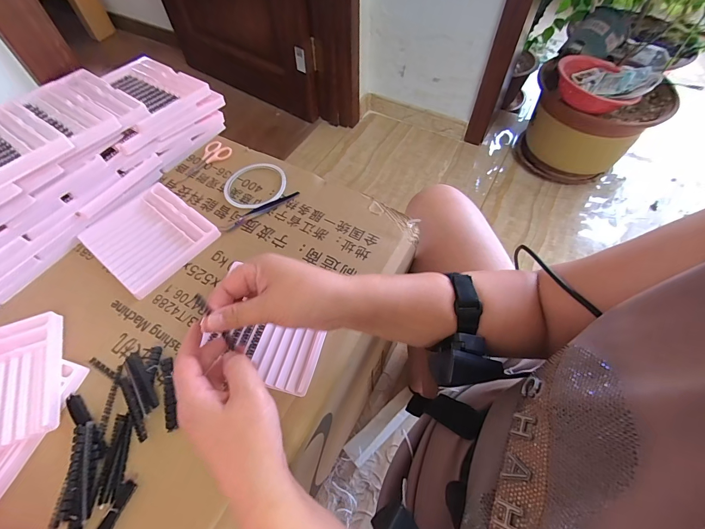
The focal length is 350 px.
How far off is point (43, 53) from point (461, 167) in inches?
48.57

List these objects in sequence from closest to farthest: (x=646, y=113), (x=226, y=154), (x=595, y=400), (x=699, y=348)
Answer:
(x=699, y=348) < (x=595, y=400) < (x=226, y=154) < (x=646, y=113)

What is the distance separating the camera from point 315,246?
474mm

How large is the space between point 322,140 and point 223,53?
0.601 metres

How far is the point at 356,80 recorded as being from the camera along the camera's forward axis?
136.4 cm

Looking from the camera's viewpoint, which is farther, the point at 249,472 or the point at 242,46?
the point at 242,46

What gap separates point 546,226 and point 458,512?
3.643 ft

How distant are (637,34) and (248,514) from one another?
2.007 meters

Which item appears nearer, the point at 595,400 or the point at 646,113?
the point at 595,400

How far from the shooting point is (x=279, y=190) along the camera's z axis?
1.727ft

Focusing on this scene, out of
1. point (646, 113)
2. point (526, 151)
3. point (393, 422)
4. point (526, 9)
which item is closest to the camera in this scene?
point (393, 422)

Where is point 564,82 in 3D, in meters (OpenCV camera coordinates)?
(0.616, -0.529, 1.008)

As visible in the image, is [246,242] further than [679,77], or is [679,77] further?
[679,77]

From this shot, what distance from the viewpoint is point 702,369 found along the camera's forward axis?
0.191 metres

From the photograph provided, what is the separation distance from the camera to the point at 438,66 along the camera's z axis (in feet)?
4.181

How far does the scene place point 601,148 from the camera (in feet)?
3.810

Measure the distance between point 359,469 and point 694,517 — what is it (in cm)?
72.0

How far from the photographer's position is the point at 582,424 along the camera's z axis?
237 millimetres

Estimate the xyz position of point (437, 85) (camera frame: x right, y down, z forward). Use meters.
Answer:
(0.329, -0.690, 1.341)

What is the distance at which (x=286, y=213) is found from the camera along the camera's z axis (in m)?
0.508

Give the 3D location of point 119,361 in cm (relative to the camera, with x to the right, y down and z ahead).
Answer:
(-26.6, 11.0, 39.7)

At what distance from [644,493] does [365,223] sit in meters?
0.380

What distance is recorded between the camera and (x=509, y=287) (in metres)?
0.361
